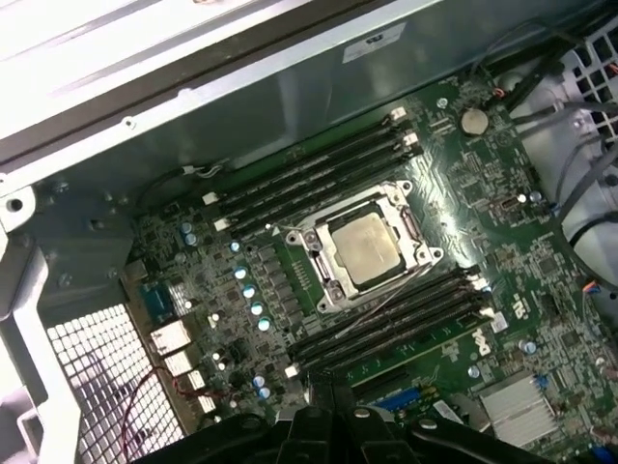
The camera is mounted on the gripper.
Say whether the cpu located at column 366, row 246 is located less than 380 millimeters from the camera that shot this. Yes.
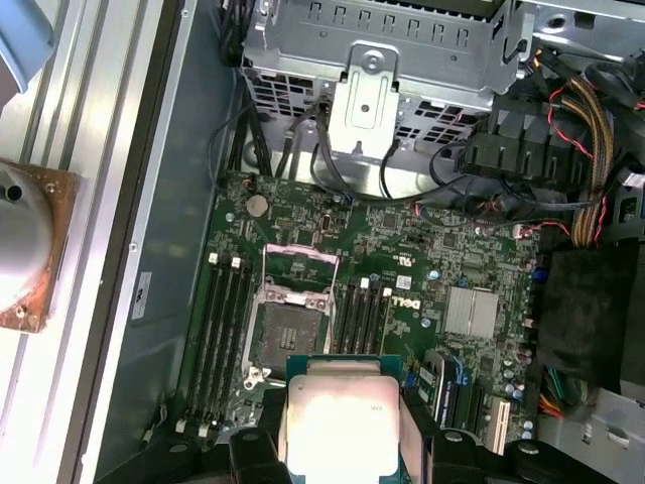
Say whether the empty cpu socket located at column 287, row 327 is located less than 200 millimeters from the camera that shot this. No.
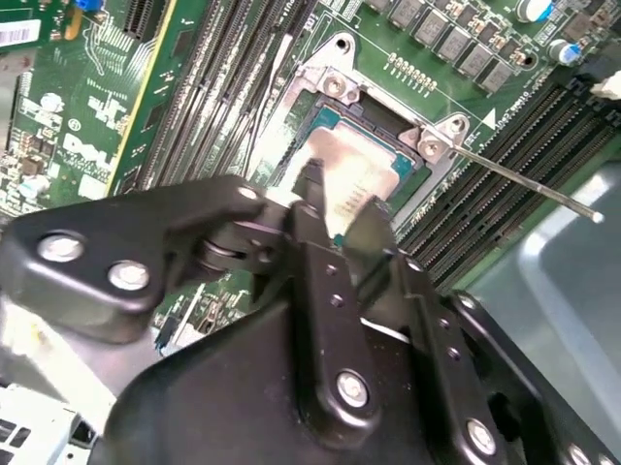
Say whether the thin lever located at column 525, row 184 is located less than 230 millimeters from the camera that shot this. Yes.
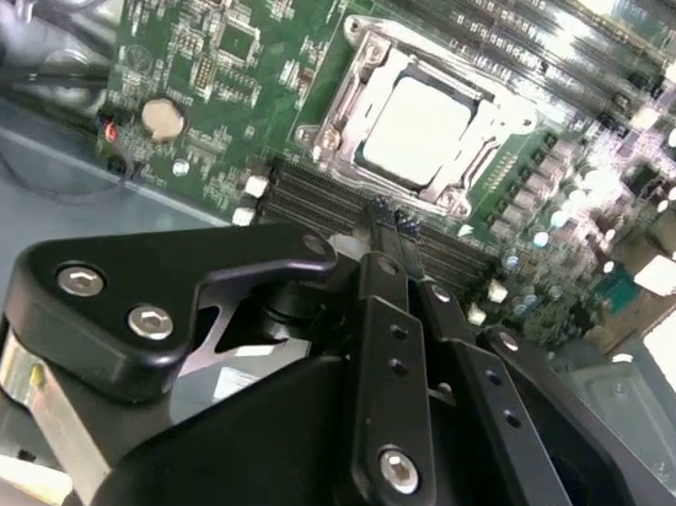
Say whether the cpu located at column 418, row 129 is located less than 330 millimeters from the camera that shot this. Yes.
